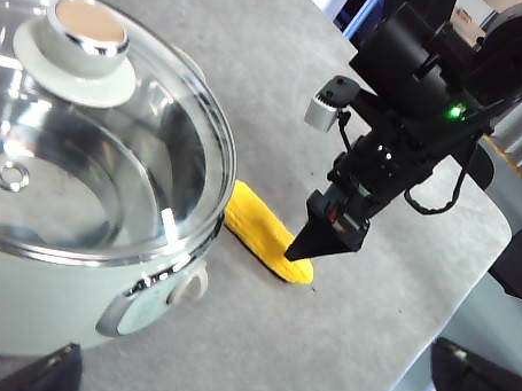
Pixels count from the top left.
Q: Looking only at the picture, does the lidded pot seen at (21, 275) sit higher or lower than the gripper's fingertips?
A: Higher.
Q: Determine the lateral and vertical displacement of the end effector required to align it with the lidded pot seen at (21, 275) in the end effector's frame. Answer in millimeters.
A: Left 122mm and down 34mm.
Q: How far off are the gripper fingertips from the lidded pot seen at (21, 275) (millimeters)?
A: 185mm.
